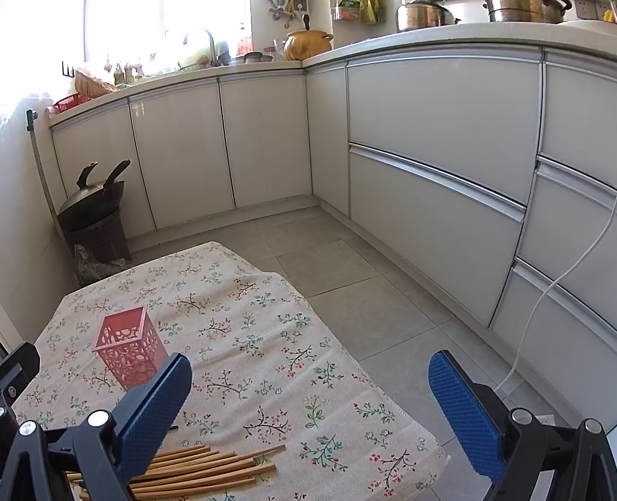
1. Tell me the distance from the viewpoint to the holder located at (129, 347).
29.3cm
2. Tell me the distance from the viewpoint to the chopsticks located at (201, 472).
23.8cm
3. Tell me the distance from the viewpoint to the spot at (420, 298).
88.3cm
4. Tell me the distance from the viewpoint to the spot at (303, 70).
119.6cm
5. Tell me the distance from the viewpoint to the spot at (246, 166).
132.3cm
